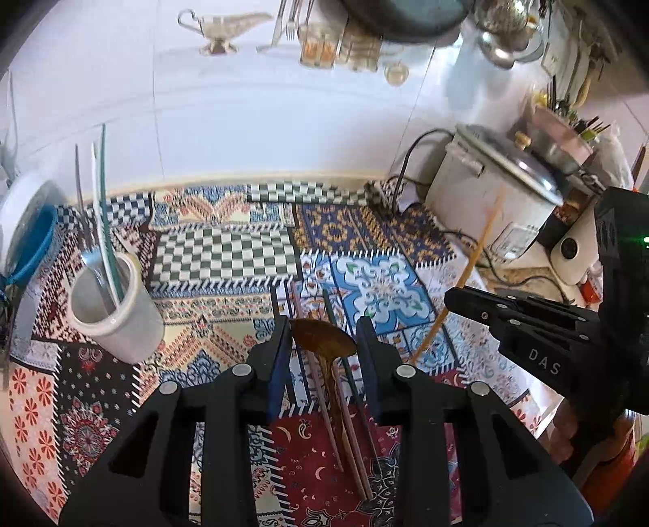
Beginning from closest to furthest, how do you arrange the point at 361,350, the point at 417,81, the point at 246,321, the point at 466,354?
1. the point at 361,350
2. the point at 246,321
3. the point at 466,354
4. the point at 417,81

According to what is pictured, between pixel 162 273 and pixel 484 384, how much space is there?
1.156ft

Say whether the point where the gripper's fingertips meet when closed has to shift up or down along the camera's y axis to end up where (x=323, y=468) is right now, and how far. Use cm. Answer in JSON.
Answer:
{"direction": "down", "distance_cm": 16.6}

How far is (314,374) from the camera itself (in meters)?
0.245

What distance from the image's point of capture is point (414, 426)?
0.181 feet

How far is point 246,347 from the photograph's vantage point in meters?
0.252

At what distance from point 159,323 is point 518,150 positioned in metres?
0.589

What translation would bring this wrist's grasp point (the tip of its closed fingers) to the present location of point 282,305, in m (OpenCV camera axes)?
(-0.051, 0.019, 0.166)

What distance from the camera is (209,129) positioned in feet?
1.039

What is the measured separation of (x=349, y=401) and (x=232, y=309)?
0.169m

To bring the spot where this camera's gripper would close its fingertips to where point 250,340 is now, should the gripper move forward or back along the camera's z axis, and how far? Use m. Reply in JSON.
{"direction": "forward", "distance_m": 0.128}

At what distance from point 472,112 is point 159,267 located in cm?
65.2

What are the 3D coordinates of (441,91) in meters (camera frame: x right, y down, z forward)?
(0.221, -0.323, 0.355)

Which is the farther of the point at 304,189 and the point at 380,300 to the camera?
the point at 304,189

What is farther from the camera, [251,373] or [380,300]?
[380,300]

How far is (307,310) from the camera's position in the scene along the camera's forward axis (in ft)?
0.981

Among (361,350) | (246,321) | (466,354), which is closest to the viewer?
(361,350)

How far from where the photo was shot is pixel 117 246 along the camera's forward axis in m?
0.290

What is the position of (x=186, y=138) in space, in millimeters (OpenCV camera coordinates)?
(-218, -193, 313)

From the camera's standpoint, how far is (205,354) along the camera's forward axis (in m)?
0.234

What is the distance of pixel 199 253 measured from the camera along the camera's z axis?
0.318 meters

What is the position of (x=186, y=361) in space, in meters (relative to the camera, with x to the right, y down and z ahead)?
(-0.149, 0.107, 0.223)

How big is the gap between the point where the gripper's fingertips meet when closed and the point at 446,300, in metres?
0.101

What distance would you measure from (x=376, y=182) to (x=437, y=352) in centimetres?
30.0

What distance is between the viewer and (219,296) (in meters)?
0.284

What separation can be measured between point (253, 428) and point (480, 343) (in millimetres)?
315

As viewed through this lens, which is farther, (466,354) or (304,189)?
(304,189)
